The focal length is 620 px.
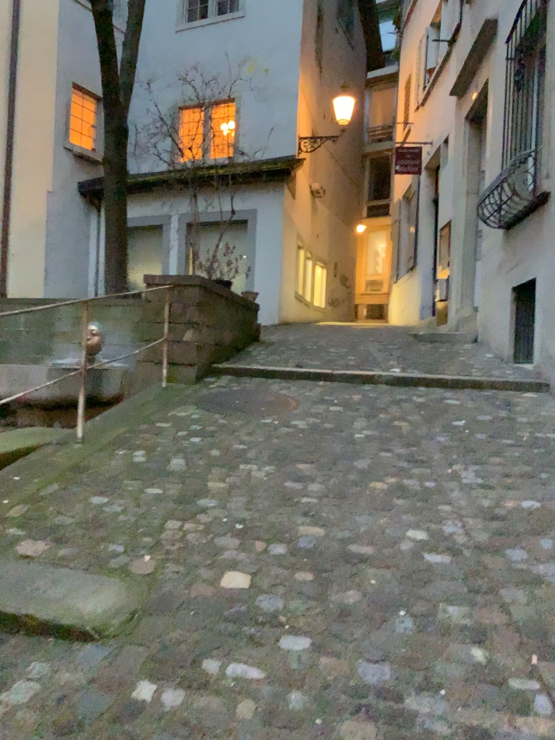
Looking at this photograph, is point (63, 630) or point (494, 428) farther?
point (494, 428)

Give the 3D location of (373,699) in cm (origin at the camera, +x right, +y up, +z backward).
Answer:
(26, -91, -165)

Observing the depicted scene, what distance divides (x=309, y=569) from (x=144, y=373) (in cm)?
299

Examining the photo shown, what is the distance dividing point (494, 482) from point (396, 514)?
670mm

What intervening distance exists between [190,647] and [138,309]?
11.4 ft

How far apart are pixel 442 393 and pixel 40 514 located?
10.3ft

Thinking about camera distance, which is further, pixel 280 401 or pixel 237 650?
pixel 280 401

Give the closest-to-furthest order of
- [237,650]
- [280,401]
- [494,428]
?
[237,650], [494,428], [280,401]

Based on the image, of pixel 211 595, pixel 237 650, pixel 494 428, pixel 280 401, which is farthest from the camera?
pixel 280 401

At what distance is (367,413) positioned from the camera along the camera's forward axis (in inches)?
166

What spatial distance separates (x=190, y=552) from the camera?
7.64 feet

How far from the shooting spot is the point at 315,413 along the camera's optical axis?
4172mm

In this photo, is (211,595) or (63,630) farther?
(211,595)

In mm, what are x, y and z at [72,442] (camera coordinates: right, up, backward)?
(-1138, -448, -3439)

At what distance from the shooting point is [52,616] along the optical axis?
6.33 feet

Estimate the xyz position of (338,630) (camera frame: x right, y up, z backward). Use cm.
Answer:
(19, -84, -192)

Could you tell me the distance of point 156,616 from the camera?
1.95 m

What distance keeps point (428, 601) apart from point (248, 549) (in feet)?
2.24

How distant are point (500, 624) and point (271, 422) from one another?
7.04 feet

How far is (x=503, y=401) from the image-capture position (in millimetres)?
4473

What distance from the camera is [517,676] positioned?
1.75 m

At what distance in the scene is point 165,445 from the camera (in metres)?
3.44

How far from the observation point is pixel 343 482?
3.04 meters
